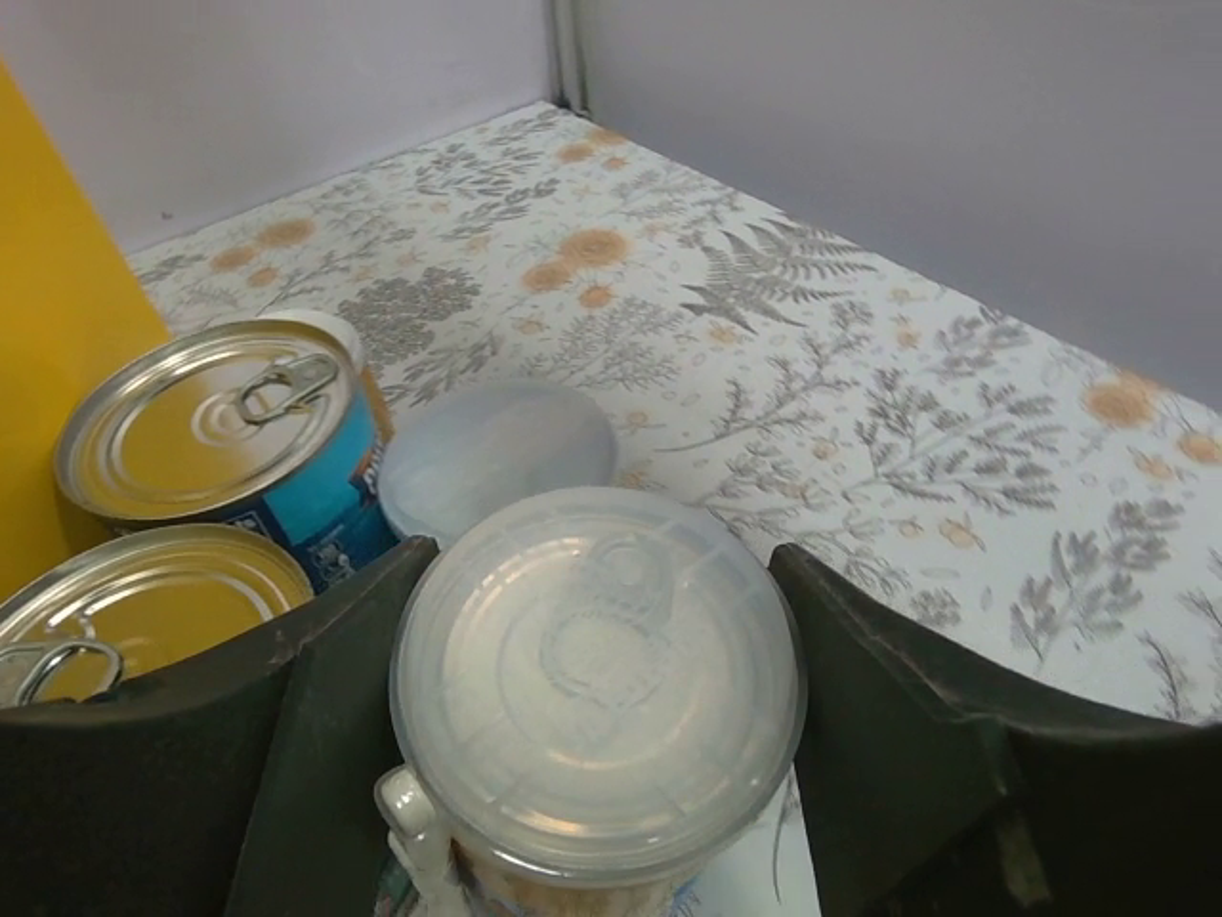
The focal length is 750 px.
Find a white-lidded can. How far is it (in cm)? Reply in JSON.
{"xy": [491, 449], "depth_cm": 23.1}
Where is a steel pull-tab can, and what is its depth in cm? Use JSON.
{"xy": [136, 612], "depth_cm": 17.4}
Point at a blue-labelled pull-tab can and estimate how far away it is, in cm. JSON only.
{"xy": [209, 430], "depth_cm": 21.9}
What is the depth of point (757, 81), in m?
0.528
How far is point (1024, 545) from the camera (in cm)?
29.7
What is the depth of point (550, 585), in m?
0.122
